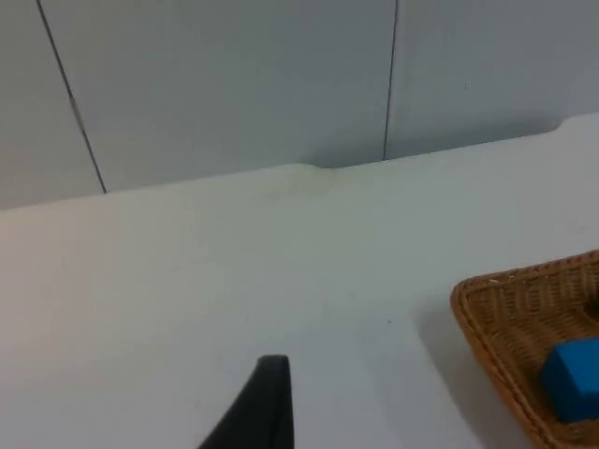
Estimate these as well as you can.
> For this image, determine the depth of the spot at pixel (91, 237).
Seen from the camera, the spot at pixel (91, 237) lies at a depth of 27.9 inches.
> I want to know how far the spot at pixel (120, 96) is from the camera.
The camera sees the spot at pixel (120, 96) at a depth of 27.1 inches.
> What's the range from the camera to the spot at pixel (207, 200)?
From where the picture was taken, the spot at pixel (207, 200) is about 29.8 inches away.
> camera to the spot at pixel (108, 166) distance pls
From the viewpoint of this photo, the spot at pixel (108, 166) is 29.5 inches away.
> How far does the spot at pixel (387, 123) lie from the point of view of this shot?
From the viewpoint of this photo, the spot at pixel (387, 123) is 31.9 inches away.
